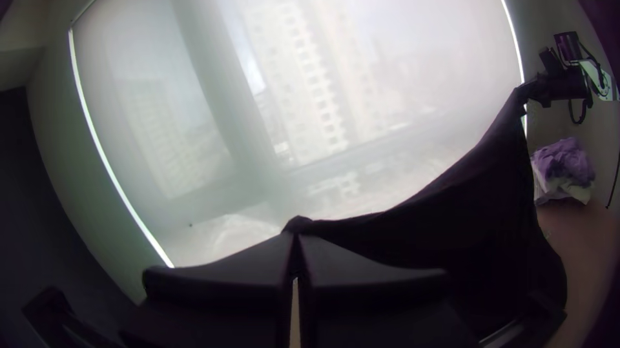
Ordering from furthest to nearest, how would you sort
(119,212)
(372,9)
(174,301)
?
(119,212) → (372,9) → (174,301)

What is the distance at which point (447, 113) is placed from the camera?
2.229ft

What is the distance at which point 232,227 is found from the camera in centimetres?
77.1

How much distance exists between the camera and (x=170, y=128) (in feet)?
2.08

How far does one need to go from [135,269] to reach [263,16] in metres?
1.22

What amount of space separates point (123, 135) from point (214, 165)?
388 mm

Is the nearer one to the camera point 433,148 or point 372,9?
point 372,9

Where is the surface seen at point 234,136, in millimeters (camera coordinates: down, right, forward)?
(-130, -186, 663)

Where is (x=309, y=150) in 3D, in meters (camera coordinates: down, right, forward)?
(-0.089, 0.048, 0.705)

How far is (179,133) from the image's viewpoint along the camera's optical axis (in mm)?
644

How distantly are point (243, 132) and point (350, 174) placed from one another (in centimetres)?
38.1

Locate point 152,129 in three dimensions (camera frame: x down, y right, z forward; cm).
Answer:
(-16.6, -48.2, 63.1)

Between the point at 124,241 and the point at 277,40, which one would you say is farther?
the point at 124,241

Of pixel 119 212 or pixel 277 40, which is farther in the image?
pixel 119 212

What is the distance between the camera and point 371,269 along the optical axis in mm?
51

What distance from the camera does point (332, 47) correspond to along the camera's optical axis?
1.927 ft

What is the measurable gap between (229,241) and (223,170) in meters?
0.28

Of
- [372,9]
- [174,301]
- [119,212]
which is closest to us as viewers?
[174,301]

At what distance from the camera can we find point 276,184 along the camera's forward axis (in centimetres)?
73.7

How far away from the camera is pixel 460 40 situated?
0.56 metres

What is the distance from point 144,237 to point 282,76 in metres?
0.83

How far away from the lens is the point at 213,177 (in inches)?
27.56

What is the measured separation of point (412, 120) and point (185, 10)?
85.9cm
